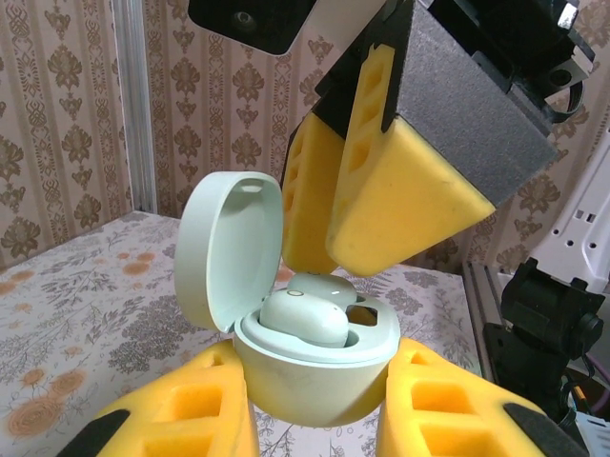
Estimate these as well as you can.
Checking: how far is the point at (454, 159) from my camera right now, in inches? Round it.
approx. 3 in
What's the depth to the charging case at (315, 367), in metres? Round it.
approx. 0.07 m
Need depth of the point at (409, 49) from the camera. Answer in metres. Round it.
approx. 0.09 m
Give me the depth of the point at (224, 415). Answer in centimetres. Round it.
approx. 6 cm
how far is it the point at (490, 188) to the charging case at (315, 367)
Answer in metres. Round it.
approx. 0.06 m
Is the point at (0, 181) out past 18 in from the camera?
yes
